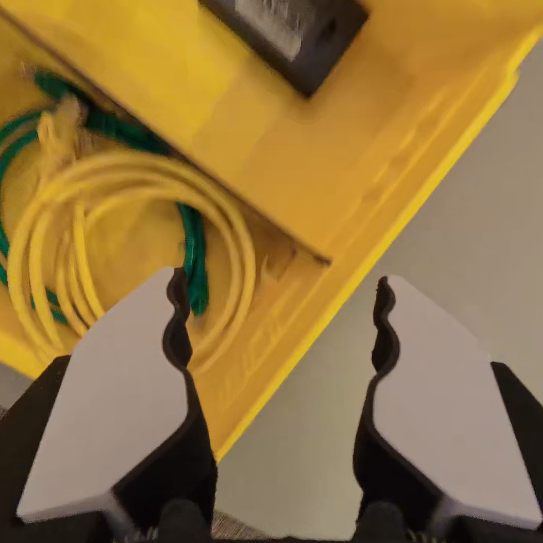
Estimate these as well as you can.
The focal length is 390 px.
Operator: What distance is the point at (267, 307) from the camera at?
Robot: 9.1 inches.
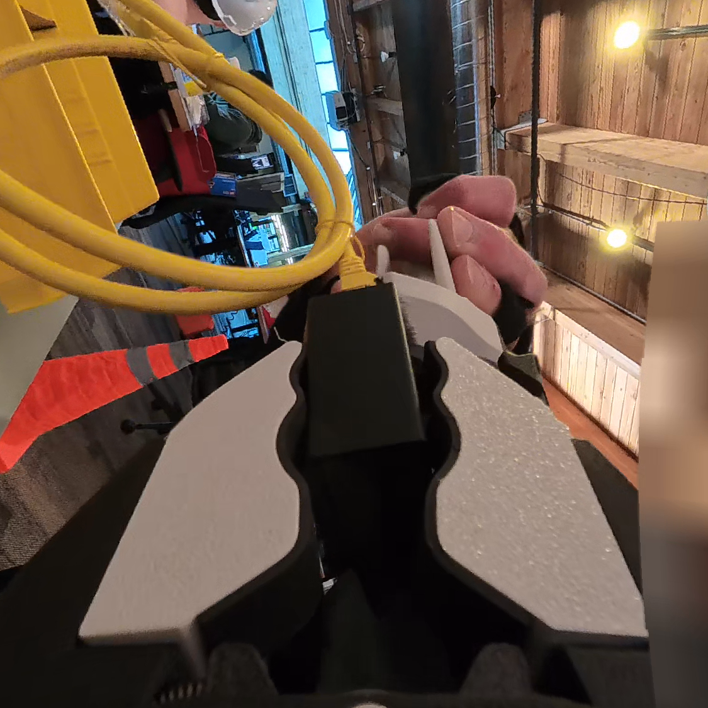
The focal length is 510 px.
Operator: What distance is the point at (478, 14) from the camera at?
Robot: 142.1 inches.
